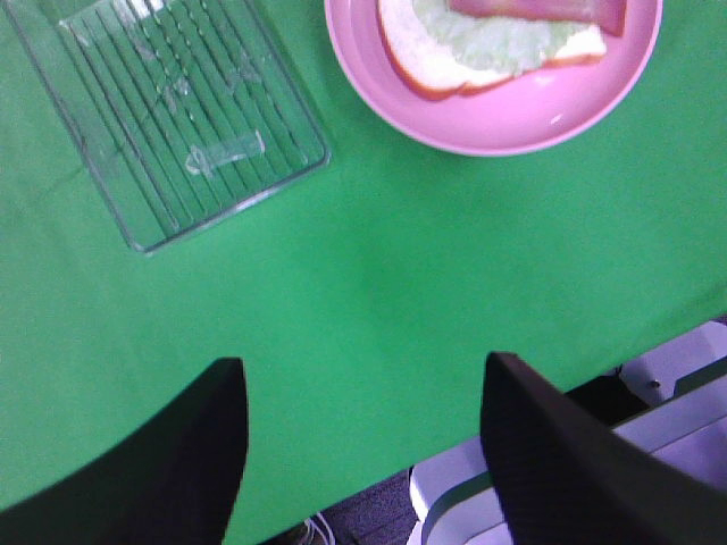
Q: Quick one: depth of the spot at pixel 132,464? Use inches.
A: 3.0 inches.
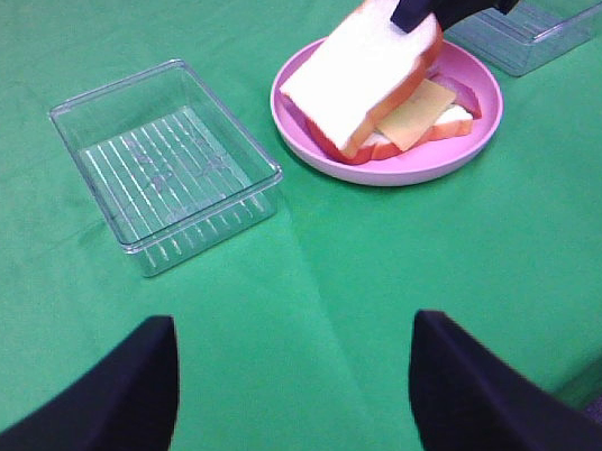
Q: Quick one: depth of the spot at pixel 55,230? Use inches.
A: 18.2 inches.
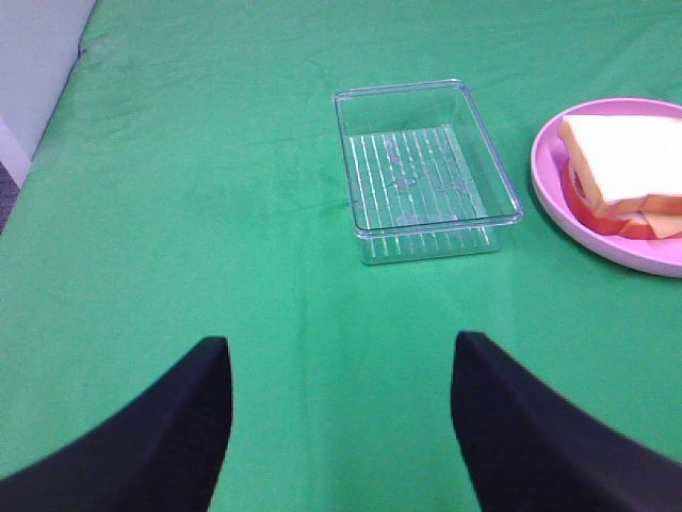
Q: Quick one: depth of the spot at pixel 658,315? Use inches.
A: 16.0 inches.
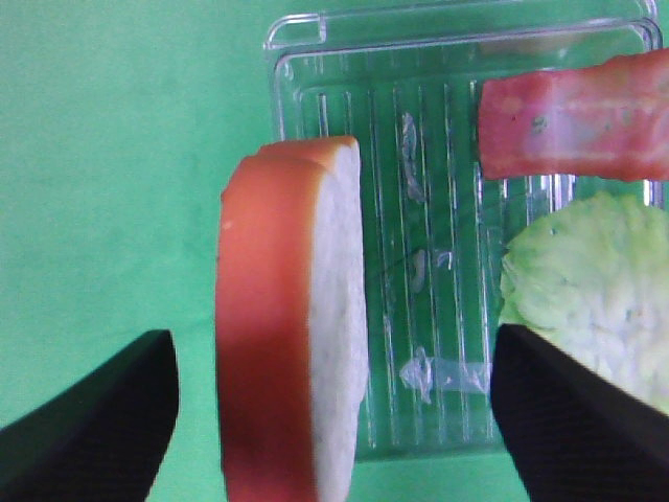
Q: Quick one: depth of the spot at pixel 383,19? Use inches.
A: 8.7 inches.
